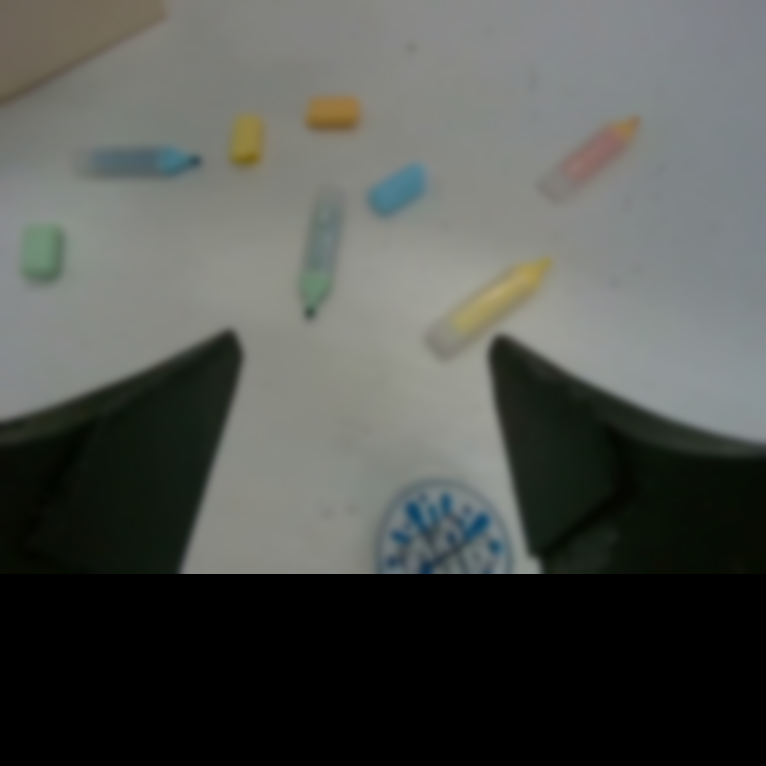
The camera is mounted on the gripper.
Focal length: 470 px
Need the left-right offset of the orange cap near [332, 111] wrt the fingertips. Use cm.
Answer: left: 3.6
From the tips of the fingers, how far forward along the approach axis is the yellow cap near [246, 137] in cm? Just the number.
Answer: 24.6
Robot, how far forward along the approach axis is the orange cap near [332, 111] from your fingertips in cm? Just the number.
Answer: 26.8
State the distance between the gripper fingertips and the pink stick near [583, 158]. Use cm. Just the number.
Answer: 29.0
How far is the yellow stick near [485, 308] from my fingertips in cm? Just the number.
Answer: 18.5
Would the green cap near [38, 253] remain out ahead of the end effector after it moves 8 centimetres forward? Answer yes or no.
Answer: Yes
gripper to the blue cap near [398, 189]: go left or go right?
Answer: right
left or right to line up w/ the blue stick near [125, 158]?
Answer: left
